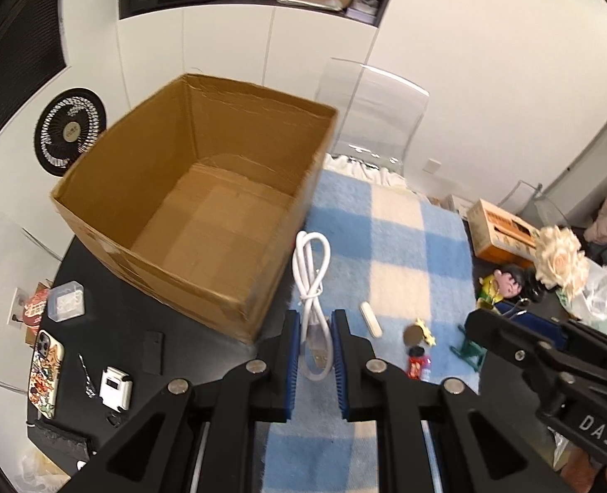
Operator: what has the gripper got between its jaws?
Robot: a bundled white cable
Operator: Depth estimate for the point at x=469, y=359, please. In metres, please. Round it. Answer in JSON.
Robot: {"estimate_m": 0.39}
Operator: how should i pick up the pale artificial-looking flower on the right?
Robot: gently, without crushing the petals
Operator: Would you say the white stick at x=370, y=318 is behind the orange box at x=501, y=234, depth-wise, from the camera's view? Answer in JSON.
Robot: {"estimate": false}
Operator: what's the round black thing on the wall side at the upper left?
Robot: it's a round black fan.
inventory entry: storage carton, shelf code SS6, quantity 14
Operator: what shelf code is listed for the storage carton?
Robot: SS6
